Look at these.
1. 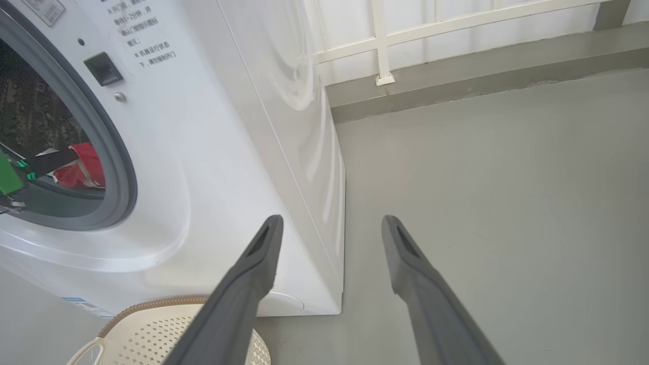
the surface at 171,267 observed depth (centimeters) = 36.4
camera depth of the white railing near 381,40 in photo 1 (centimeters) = 94.4
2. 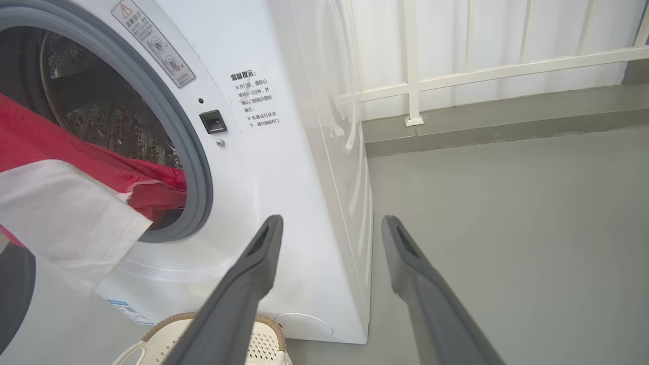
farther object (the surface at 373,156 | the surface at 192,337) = surface at 373,156
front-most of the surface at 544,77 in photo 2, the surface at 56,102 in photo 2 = surface at 56,102 in photo 2
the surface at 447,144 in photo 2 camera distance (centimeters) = 100.5
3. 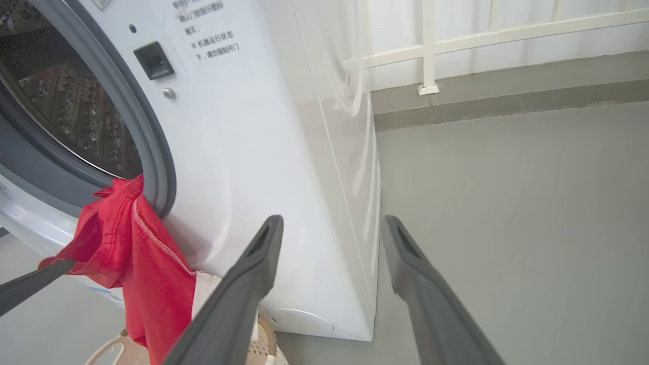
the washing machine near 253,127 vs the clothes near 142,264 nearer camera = washing machine
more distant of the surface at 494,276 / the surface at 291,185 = surface at 494,276
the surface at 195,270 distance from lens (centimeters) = 33.4
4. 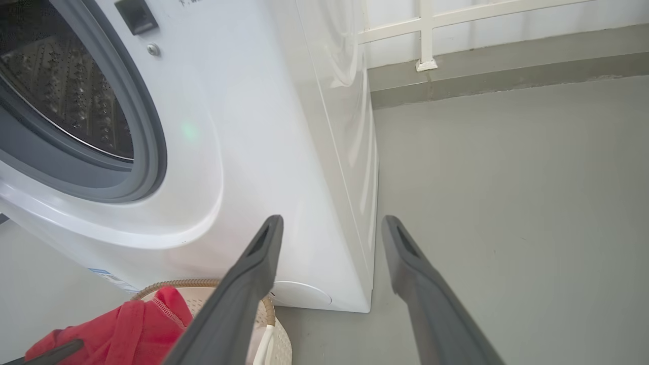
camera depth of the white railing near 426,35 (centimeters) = 89.0
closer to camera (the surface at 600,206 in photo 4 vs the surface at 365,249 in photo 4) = surface at 365,249 in photo 4
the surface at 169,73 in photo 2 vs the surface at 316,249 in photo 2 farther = surface at 316,249 in photo 2
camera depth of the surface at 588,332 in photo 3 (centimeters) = 35.5
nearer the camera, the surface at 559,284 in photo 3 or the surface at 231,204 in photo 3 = surface at 231,204 in photo 3
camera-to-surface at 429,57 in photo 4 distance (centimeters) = 94.2
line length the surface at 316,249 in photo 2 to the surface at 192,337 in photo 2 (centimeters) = 25.7
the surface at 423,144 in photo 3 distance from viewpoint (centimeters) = 85.0
